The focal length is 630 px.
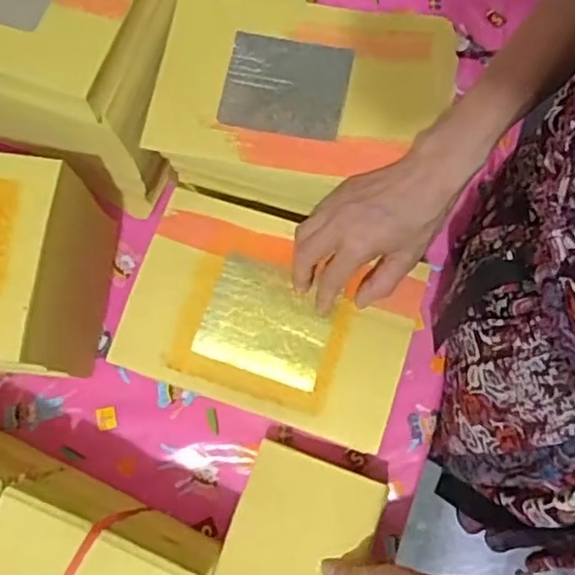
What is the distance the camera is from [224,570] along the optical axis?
552 millimetres

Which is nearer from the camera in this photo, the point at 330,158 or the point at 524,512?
the point at 524,512

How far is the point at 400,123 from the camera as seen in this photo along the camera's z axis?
51.9 centimetres

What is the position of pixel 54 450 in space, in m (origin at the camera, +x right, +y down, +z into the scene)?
(-0.222, 0.154, 0.625)

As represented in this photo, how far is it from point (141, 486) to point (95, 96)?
1.172 feet

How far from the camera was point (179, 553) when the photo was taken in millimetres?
505

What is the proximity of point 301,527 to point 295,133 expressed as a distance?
1.111 feet

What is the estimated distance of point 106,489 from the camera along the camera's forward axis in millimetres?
595

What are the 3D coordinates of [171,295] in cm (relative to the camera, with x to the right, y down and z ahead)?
(-9.8, 0.5, 54.2)

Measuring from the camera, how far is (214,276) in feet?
1.799

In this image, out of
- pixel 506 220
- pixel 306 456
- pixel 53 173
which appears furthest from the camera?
pixel 306 456

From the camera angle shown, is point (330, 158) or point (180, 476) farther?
point (180, 476)

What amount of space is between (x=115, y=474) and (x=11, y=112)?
1.134 feet

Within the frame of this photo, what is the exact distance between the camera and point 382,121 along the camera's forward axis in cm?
52.2

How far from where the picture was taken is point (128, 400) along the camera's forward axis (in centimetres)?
63.2

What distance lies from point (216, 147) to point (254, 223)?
7.2 cm

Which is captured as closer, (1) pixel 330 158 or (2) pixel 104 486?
(1) pixel 330 158

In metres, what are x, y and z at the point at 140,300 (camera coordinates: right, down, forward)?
(-0.123, 0.010, 0.540)

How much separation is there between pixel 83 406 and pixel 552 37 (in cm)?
51.9

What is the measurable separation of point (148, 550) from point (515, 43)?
17.78 inches

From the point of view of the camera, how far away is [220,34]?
552 mm

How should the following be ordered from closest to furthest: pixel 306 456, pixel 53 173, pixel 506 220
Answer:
pixel 506 220 → pixel 53 173 → pixel 306 456

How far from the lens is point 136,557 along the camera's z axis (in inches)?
19.00
